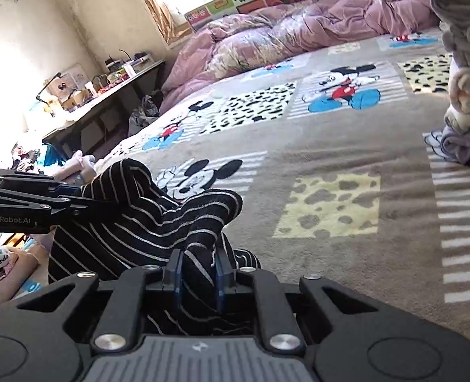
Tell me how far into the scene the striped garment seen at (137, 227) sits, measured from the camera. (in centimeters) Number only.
19.7

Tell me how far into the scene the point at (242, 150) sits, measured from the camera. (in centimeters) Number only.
65.1

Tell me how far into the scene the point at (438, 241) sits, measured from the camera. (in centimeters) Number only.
27.4

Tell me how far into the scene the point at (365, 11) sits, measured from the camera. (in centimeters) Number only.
109.6

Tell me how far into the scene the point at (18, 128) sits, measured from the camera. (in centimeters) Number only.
151.9

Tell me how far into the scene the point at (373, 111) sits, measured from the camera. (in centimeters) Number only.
56.4

